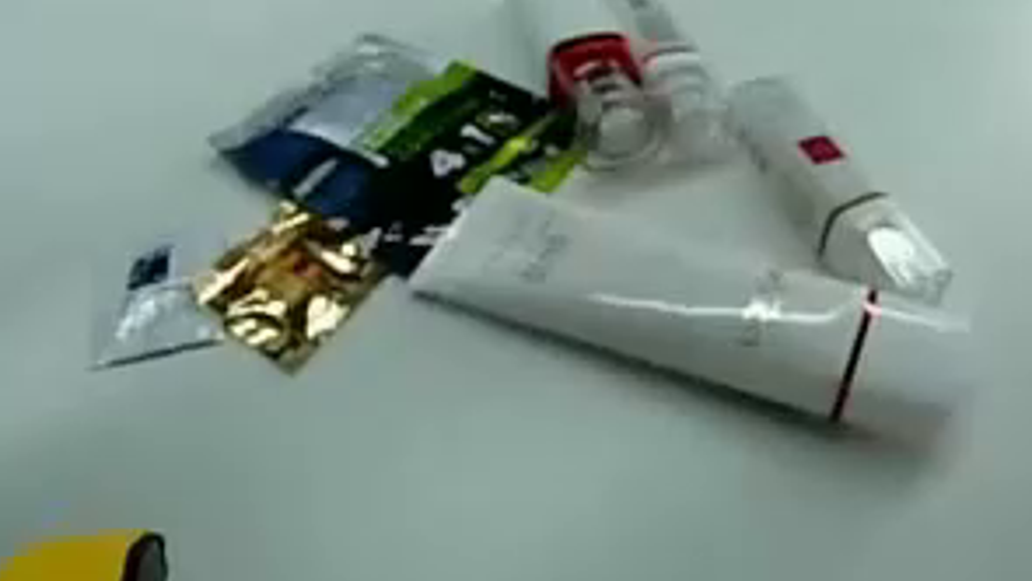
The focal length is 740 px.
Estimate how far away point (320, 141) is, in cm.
32.5
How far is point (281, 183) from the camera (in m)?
0.30
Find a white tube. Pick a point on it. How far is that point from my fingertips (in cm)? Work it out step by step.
Where the fingertips would meet: at (599, 475), depth ≈ 12.4 cm
White tube: at (823, 348), depth ≈ 21.2 cm
Ahead = object depth - fingertip depth = 21.2 - 12.4 = 8.8 cm
Right of the fingertips ≈ 6.6 cm
Down from the fingertips ≈ -0.3 cm
Distance = √(ahead² + right² + down²) = √(8.8² + 6.6² + (-0.3)²) = 11.0 cm
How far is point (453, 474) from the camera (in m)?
0.21
